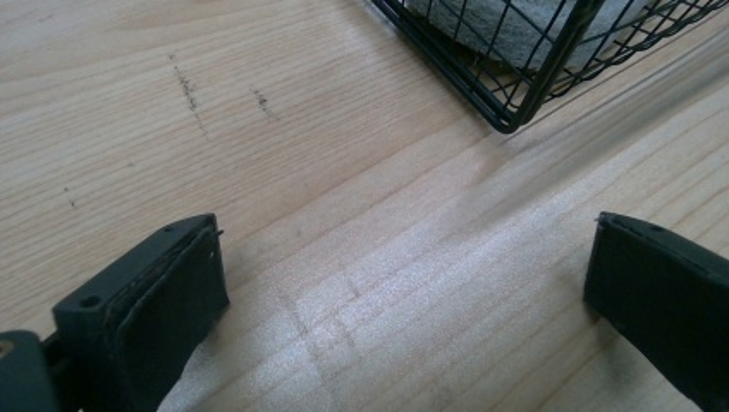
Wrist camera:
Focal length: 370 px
> Quick one: depth of the point at 528,96 (mm)?
That's 100 mm.
> Quick one: depth of the point at 385,275 (mm)?
That's 101 mm.
> Quick one: depth of the point at 396,261 (mm)?
That's 102 mm.
> Quick one: depth of the point at 618,146 (mm)?
That's 119 mm.
> Quick one: depth of the point at 631,205 (mm)?
That's 110 mm.
> Quick one: depth of the point at 654,229 (mm)?
That's 73 mm.
> Need depth of the point at 482,54 from the camera. In mm, please.
Somewhere near 127 mm.
> what is distance between the point at 482,54 and the point at 654,229
In mm, please.
Roughly 80 mm in a straight line.
